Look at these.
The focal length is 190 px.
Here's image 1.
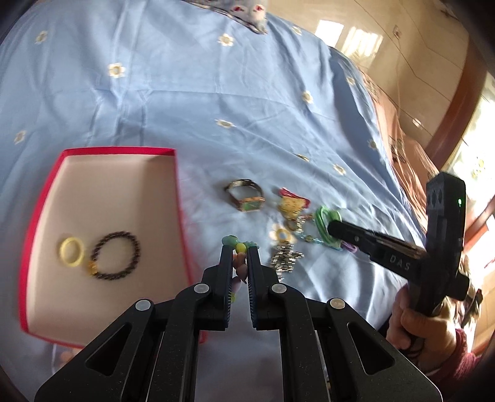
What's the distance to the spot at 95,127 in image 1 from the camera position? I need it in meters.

~0.325 metres.

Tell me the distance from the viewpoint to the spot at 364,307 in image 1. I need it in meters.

~0.208 metres.

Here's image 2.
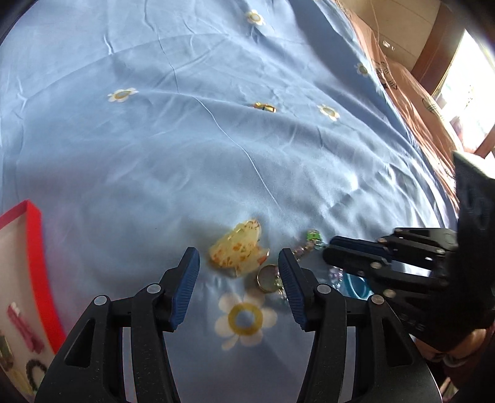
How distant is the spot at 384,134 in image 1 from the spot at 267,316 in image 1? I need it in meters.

~1.051 metres.

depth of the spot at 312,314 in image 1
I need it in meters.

~0.065 metres.

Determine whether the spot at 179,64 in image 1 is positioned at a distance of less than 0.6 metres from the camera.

Yes.

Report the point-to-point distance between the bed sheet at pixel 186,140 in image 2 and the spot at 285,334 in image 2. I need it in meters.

~0.193 metres.

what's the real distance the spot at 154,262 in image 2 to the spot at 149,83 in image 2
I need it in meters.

~0.256 metres.

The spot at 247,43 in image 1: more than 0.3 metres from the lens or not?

Yes.

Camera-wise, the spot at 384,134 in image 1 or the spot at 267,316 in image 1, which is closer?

The spot at 267,316 in image 1.

